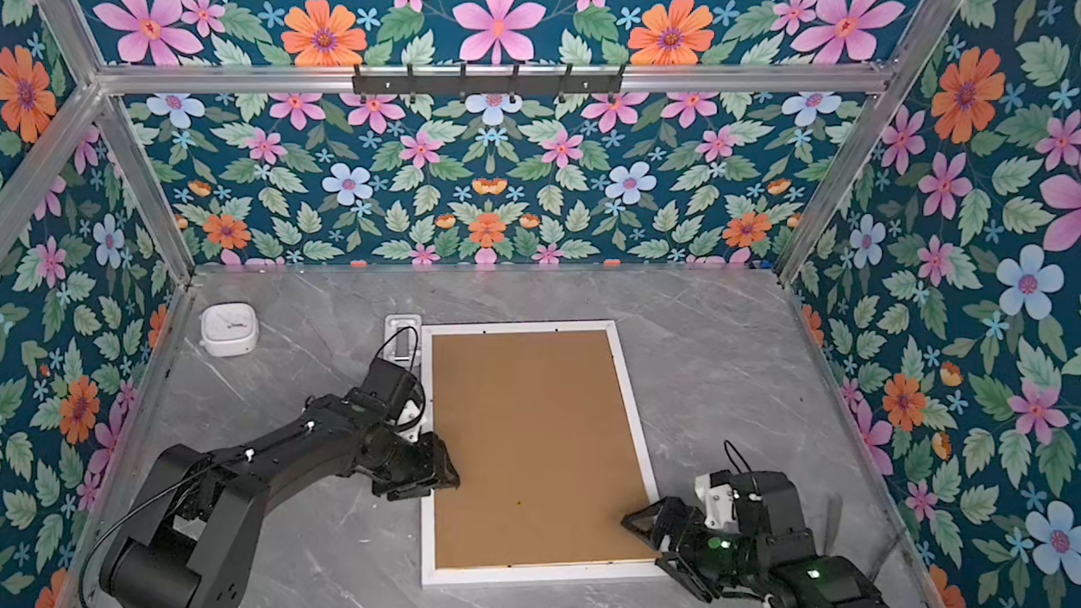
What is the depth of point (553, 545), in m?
0.857
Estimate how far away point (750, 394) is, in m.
1.050
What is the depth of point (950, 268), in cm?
86.9
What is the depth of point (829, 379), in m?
1.117
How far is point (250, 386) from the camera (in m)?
1.057
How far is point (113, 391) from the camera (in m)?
1.038
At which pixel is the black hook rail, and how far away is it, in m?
(568, 85), 0.935 m
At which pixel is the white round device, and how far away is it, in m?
(226, 329), 1.089 m
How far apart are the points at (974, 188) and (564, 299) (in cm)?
61.0
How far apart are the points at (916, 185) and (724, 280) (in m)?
0.350
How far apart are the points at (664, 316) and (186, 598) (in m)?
0.925
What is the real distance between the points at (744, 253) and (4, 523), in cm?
128.1
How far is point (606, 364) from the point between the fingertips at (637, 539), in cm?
31.6
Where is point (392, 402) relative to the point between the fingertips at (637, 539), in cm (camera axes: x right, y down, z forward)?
-31.8, -18.9, -6.2
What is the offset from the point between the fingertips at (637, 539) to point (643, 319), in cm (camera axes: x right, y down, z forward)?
9.9, -29.4, 30.9
